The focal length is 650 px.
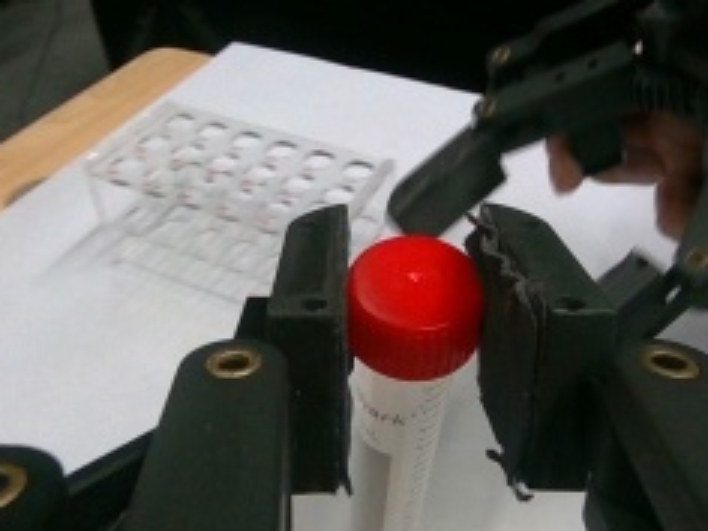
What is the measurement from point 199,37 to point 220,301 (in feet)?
4.11

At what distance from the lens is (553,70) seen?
0.20 metres

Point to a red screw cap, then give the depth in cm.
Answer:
(412, 301), 8.4 cm

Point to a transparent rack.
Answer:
[232, 190]

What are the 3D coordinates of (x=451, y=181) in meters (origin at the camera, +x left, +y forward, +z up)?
(-0.030, 0.204, 0.027)

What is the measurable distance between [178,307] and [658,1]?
0.944 ft

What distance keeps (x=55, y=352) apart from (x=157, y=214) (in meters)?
0.12

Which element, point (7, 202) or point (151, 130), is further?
point (7, 202)

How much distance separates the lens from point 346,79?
1.875ft

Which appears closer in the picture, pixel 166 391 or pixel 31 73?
pixel 166 391

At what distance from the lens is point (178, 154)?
37.1cm

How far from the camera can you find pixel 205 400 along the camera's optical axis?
0.211 ft

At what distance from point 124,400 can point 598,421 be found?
301mm

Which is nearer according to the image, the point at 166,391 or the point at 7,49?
the point at 166,391

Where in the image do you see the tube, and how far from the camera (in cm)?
(400,376), 8.6 cm

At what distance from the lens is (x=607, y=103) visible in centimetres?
20.0

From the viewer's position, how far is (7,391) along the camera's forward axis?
1.101 feet

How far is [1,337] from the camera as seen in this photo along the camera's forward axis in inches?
14.25

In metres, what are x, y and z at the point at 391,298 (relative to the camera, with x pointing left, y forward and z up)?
(-0.005, 0.084, -0.004)

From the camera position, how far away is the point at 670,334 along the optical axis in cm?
36.1
